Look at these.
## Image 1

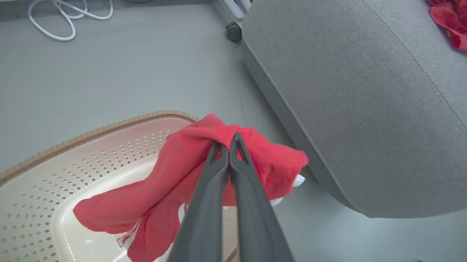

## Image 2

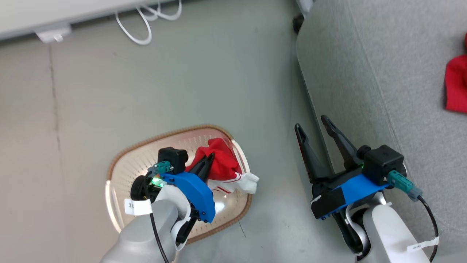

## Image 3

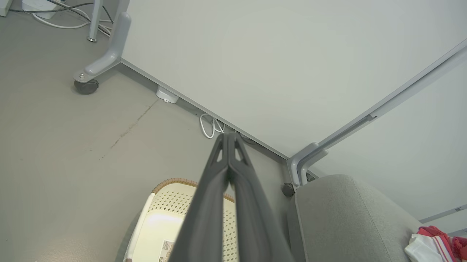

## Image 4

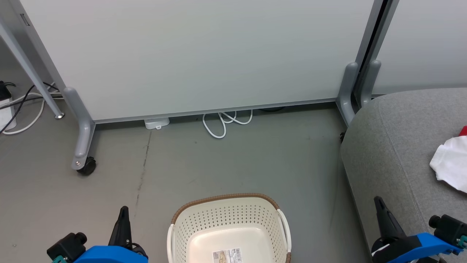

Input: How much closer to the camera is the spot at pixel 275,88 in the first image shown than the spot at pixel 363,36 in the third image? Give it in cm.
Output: 14.0 cm
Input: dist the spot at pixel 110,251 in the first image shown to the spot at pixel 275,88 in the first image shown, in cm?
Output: 46.3 cm
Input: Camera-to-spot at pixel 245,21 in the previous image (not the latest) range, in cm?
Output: 57.7 cm
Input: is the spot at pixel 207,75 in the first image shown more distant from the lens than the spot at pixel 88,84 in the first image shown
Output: yep
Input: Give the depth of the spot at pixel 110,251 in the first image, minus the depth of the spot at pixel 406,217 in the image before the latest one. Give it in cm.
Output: -28.8 cm
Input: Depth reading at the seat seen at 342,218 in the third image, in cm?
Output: 51.7 cm
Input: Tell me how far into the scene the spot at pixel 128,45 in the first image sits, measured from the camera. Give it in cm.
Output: 47.6 cm
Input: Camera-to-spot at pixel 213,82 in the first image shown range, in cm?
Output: 52.7 cm
